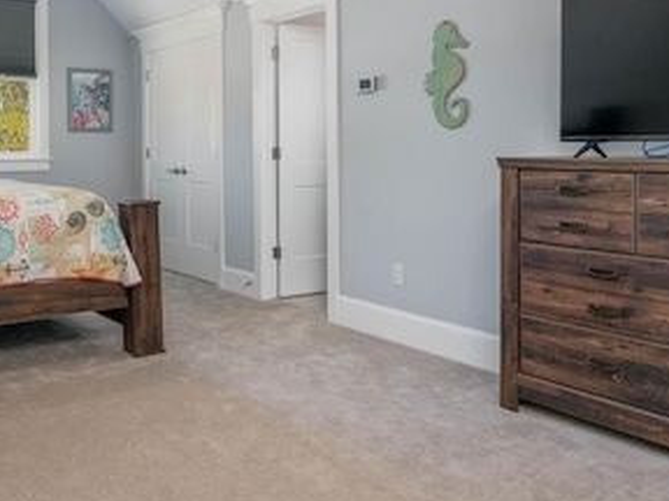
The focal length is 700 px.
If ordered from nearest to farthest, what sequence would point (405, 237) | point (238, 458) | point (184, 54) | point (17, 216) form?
point (238, 458) → point (17, 216) → point (405, 237) → point (184, 54)

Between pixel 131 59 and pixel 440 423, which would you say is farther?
pixel 131 59

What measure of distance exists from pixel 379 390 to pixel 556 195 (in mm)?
1133

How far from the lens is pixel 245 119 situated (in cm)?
498

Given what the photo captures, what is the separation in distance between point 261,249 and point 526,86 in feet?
7.48

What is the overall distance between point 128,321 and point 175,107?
2.62m

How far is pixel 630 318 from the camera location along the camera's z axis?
105 inches

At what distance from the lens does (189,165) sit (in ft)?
18.5

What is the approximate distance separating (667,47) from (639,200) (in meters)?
0.58

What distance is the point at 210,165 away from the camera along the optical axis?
17.7ft

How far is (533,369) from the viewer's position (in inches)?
117

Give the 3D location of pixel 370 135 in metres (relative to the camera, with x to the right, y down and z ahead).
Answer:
(0.19, -0.68, 4.08)

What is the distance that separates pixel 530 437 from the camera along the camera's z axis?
9.24ft

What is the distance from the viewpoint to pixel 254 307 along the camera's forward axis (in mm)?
4766

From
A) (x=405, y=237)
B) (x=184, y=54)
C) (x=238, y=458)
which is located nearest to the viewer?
(x=238, y=458)

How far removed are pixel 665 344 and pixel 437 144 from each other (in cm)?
151

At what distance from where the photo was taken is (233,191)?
5182 mm

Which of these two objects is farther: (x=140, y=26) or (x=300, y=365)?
(x=140, y=26)

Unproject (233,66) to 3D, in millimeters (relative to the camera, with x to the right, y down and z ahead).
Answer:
(-753, -1374, 5002)

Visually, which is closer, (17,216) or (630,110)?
(630,110)

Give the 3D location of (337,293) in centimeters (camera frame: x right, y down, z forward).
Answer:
(0, 24, 439)

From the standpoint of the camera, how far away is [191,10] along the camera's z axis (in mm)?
5246

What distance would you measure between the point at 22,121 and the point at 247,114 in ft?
7.32
